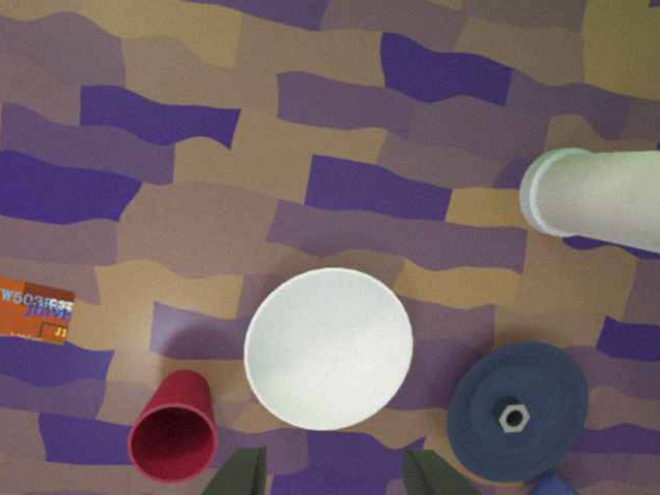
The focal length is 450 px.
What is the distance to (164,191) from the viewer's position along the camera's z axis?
0.411m

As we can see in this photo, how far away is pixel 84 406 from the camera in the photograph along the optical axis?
43.1cm

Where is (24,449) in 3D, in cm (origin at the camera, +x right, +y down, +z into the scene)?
(-30.2, 19.9, 42.6)

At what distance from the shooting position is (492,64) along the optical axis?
1.492 feet

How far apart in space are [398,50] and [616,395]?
470 mm

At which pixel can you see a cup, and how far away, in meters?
(175, 430), 0.427 meters

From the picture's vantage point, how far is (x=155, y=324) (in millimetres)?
431

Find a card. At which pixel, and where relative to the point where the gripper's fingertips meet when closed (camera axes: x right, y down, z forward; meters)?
(20, 308), offset (-0.290, -0.013, 0.256)

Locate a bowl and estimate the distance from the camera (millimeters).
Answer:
(328, 349), 469 millimeters

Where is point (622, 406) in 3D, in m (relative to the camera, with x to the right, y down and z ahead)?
(0.347, 0.190, 0.563)

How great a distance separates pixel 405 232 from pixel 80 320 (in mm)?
330

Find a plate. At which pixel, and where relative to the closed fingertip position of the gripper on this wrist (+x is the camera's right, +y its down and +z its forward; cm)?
(542, 399), offset (24.1, 10.4, 38.7)

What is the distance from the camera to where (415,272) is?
1.566ft

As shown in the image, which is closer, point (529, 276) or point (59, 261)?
point (59, 261)

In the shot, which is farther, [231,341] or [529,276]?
[529,276]

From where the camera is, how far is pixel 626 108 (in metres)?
0.493

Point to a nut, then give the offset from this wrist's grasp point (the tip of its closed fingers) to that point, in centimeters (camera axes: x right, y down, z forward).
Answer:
(514, 419), offset (20.4, 12.3, 37.6)

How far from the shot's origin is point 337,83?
0.427 meters

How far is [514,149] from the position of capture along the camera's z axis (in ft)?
1.559

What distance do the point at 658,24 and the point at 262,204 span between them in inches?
17.44

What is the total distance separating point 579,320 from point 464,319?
0.453 ft
